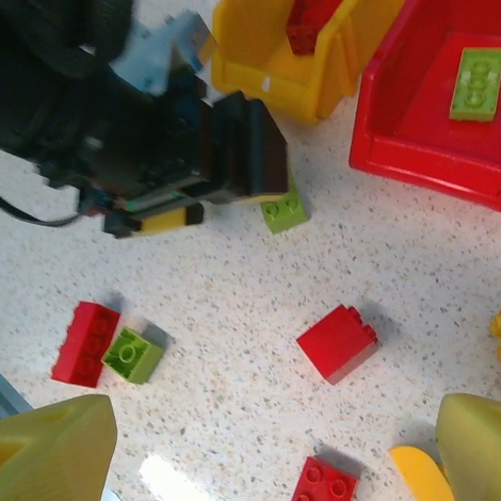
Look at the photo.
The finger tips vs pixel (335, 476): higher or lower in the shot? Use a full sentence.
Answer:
The finger tips are higher in the shot.
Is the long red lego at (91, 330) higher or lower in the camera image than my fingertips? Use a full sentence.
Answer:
In the camera image, the long red lego at (91, 330) appears higher than the fingertips.
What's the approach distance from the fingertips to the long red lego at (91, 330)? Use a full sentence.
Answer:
For the fingertips to be even with the long red lego at (91, 330), the arm must advance 200 millimeters.
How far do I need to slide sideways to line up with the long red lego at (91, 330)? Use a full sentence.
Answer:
Lining my fingers up with the long red lego at (91, 330) takes a sideways move of 142 millimeters left.
